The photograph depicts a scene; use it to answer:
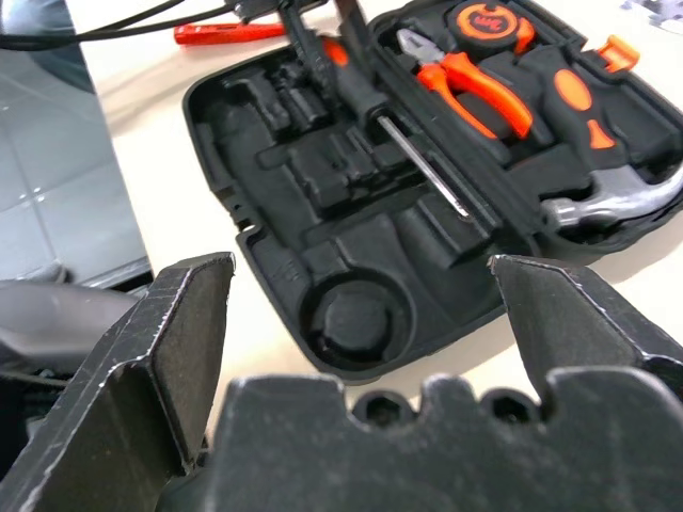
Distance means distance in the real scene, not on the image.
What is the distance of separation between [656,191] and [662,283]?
0.05m

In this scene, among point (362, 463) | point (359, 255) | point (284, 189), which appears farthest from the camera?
point (284, 189)

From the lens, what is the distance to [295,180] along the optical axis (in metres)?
0.28

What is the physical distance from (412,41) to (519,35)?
0.08 metres

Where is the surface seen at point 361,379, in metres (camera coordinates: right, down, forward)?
(0.011, 0.058, 0.193)

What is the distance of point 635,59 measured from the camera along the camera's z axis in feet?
0.98

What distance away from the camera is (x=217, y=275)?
0.297 feet

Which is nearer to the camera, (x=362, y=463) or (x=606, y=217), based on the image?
(x=362, y=463)

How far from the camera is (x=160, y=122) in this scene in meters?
0.32

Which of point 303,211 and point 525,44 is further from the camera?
point 525,44

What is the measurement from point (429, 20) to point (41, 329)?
40.9 cm

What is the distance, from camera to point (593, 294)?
0.227 ft

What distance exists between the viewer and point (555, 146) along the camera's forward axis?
26.5 centimetres

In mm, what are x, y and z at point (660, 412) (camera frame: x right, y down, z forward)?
(36, 18, 47)

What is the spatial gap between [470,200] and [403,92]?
0.09 m

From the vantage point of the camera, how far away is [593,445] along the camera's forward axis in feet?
0.14

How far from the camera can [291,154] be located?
269 mm

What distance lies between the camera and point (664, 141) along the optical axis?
263 mm

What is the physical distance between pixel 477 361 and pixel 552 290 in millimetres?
153

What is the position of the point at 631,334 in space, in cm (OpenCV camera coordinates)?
(4.3, 1.2, 6.1)

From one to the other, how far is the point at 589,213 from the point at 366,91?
161 millimetres

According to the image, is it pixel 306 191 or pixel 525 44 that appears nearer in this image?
pixel 306 191

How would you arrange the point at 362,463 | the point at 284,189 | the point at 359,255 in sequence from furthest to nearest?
1. the point at 284,189
2. the point at 359,255
3. the point at 362,463
